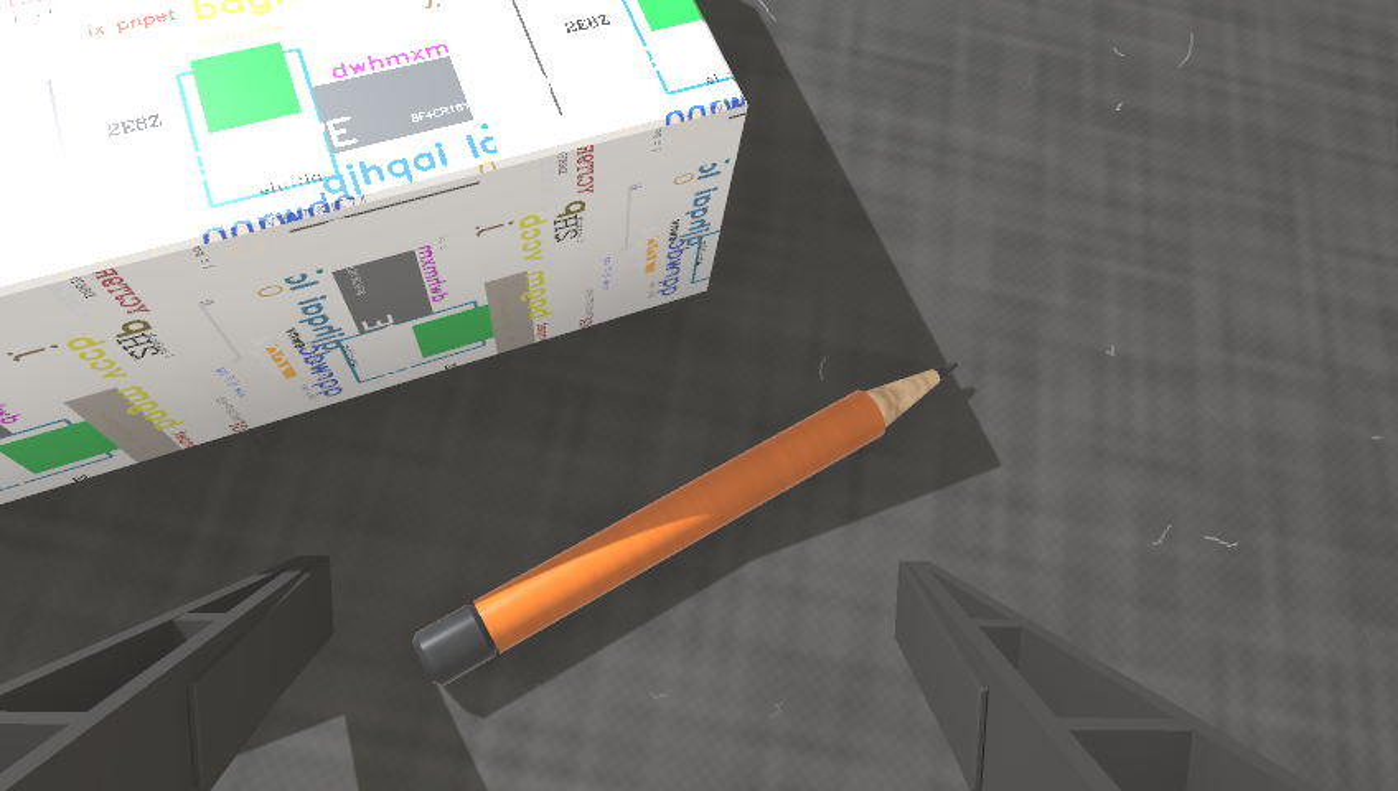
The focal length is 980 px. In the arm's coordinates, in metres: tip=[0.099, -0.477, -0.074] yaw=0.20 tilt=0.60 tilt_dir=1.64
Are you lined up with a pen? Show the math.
Pen: at (661, 529)
Where the gripper would land if lowered straight down: (613, 613)
Gap right in the picture: about 0.007 m
Gap up in the picture: about 0.012 m
Picture right, in the arm's axes = (cos(yaw), sin(yaw)) = (cos(0.20), sin(0.20)) = (0.980, 0.199)
Picture up, in the arm's axes = (-sin(yaw), cos(yaw)) = (-0.199, 0.980)
Move = gap right * picture right + gap up * picture up = 0.007 * (0.980, 0.199) + 0.012 * (-0.199, 0.980) = (0.004, 0.013) m
Target = tip + move = (0.099, -0.477) + (0.004, 0.013) = (0.103, -0.464) m
Length of the move = sqrt(0.004^2 + 0.013^2) = 0.014 m
Lined up (within 0.02 m)? 0.014 < 0.02, so yes
